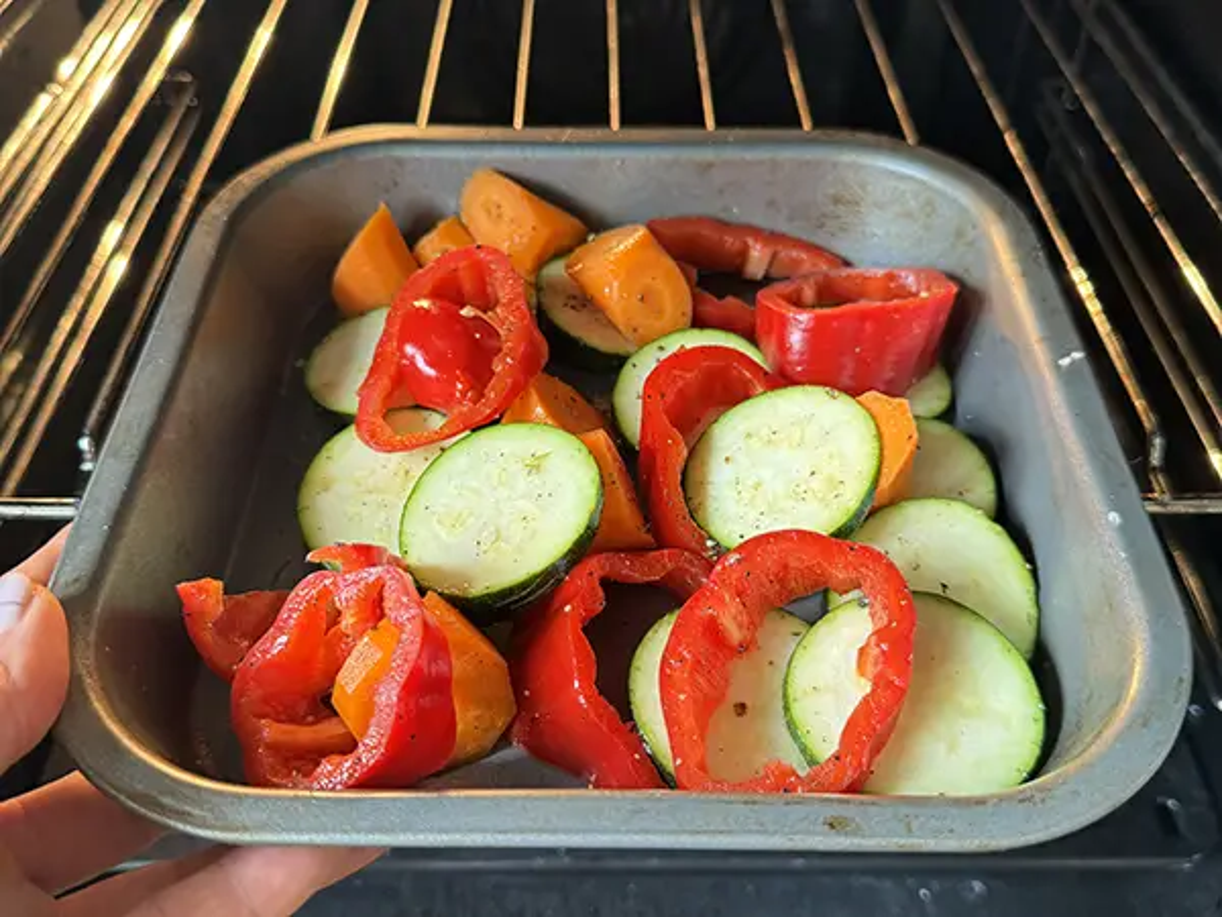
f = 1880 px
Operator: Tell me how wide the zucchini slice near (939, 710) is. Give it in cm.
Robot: 5.4 centimeters
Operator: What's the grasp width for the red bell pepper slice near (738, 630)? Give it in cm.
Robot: 5.1 centimeters
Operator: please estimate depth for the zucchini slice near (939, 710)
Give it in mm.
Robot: 387 millimeters
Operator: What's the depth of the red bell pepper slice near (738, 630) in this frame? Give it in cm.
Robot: 39.8 centimeters
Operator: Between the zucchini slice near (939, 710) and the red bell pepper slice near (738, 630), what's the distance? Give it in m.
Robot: 0.045 meters
